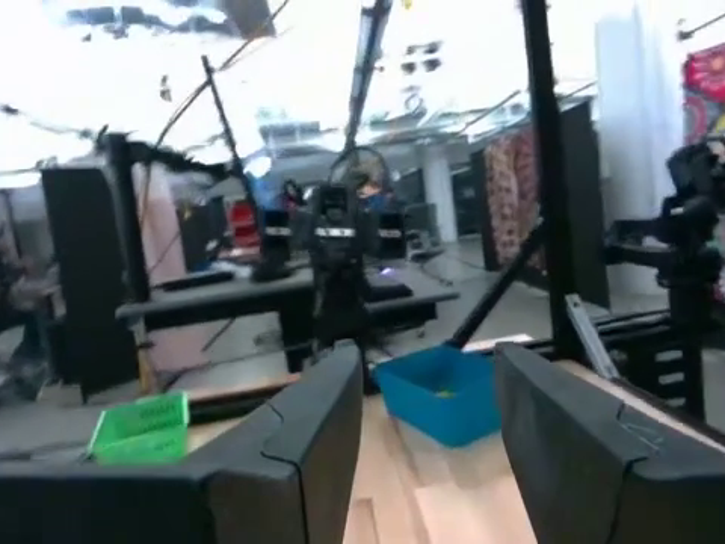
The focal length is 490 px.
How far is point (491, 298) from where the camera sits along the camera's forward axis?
77.5 cm

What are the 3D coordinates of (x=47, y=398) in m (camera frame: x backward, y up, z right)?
(-3.947, -0.999, -2.487)

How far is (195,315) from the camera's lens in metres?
1.140

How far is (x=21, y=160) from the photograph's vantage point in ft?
12.507

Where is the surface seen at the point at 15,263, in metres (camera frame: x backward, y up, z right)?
(-4.022, 0.066, -2.775)

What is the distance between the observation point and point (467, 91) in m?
4.419

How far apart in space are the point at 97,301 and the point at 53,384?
135.2cm

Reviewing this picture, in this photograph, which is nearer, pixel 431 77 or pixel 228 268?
pixel 228 268

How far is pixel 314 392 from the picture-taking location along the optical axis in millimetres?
81

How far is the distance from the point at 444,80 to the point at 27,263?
150.63 inches

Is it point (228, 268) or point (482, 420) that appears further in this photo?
point (228, 268)

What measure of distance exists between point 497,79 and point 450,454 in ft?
14.654

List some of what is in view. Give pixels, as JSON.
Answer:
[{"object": "blue basket", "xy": [444, 396]}]

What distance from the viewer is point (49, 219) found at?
3315mm

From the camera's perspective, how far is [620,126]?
3.501 metres

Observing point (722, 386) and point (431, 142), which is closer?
point (722, 386)

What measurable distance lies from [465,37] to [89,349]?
3.911m

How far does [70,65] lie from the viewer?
11.843 ft
